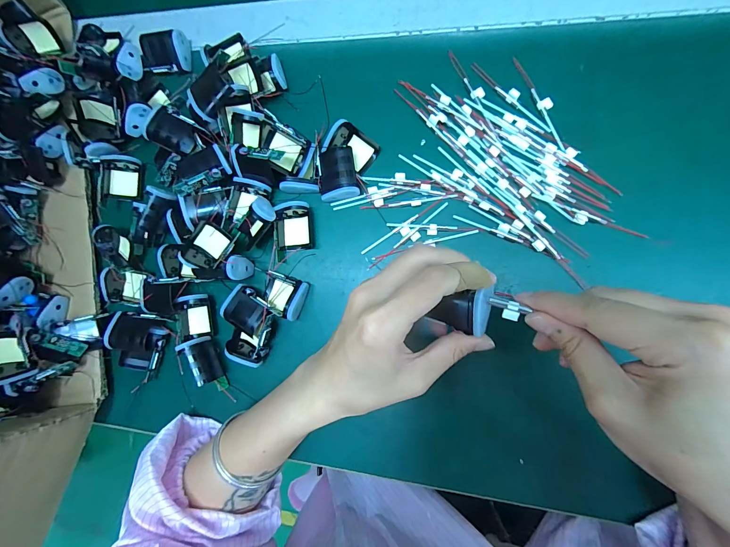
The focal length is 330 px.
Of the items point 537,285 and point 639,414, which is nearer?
point 639,414

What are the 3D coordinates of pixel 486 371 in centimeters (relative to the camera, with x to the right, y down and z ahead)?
(10.4, 8.4, 28.2)

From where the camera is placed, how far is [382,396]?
190 mm

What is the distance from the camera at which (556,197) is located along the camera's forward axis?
10.61 inches

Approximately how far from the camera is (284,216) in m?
0.307

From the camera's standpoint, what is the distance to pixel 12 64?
12.82 inches

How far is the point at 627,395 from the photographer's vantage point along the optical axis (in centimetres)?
14.8

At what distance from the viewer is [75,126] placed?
324 mm

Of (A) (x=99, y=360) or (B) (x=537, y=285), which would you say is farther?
(A) (x=99, y=360)

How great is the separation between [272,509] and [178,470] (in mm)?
84

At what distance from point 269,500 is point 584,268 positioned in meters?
0.326

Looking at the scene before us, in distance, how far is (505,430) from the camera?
0.272m

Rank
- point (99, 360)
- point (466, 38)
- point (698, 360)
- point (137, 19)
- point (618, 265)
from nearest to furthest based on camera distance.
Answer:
point (698, 360) < point (618, 265) < point (466, 38) < point (99, 360) < point (137, 19)

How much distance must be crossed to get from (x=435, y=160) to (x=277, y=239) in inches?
6.29

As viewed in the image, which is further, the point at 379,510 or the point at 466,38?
the point at 379,510

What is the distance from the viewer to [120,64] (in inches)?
12.82

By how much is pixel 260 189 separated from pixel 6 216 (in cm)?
25.5

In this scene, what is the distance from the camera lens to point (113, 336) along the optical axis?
1.016 ft

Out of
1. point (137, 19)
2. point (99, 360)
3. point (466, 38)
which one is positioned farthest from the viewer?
point (137, 19)

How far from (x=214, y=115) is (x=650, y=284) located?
1.300 ft

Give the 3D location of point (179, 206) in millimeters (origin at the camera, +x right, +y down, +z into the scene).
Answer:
(-173, -63, 308)

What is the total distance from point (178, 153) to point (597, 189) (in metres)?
0.372

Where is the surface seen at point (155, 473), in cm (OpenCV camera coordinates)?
(-15.8, 15.1, 24.9)
